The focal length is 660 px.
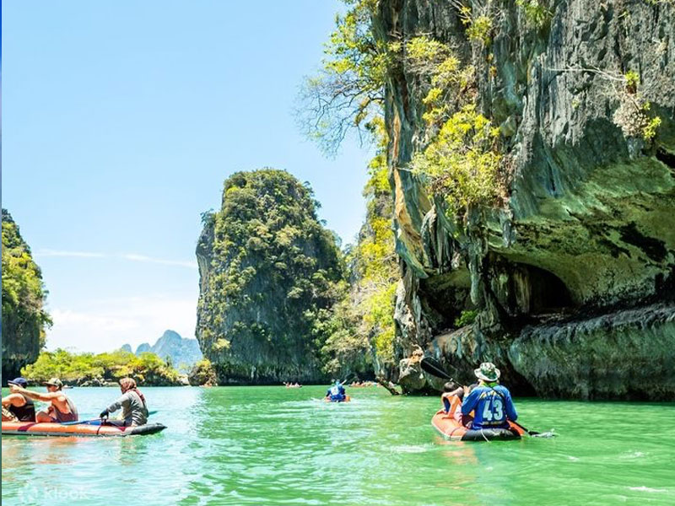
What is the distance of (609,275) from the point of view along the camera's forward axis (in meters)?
17.6

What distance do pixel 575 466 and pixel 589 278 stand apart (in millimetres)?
12120

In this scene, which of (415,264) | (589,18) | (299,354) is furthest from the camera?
(299,354)

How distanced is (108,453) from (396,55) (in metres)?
15.4

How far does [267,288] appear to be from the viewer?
76062 mm

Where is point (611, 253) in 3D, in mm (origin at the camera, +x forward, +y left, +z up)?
(16516, -6843, -11)

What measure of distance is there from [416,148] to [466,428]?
38.9 feet

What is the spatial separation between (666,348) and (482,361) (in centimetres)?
703

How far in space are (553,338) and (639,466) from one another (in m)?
11.4

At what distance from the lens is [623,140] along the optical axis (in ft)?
38.1

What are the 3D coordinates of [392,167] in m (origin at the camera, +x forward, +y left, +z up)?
(23.23, -1.94, 3.01)

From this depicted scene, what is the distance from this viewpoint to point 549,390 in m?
19.8

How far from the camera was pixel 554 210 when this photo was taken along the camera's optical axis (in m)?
14.7

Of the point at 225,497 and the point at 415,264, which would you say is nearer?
the point at 225,497

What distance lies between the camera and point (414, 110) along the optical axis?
66.4ft

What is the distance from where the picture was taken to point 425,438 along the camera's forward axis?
1050 centimetres

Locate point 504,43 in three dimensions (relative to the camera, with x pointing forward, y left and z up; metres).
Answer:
(14.92, -3.76, 4.73)

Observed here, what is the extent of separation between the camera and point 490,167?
16.0 m

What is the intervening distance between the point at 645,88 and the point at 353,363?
186 feet

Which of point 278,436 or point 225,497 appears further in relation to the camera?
point 278,436

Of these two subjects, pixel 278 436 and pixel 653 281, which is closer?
pixel 278 436

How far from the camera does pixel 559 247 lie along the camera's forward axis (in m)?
17.1

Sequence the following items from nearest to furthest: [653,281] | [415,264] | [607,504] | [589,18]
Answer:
[607,504]
[589,18]
[653,281]
[415,264]
